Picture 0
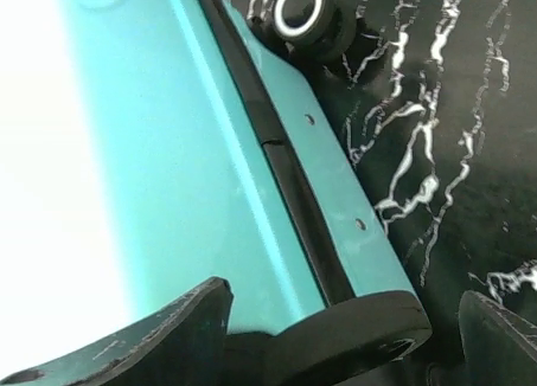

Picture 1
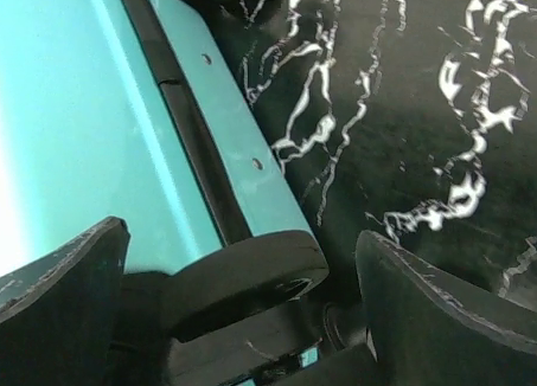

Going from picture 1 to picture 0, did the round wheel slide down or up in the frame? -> Down.
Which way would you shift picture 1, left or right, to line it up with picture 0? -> Right.
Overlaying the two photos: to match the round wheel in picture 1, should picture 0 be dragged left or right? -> Left.
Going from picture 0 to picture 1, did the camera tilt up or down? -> Down.
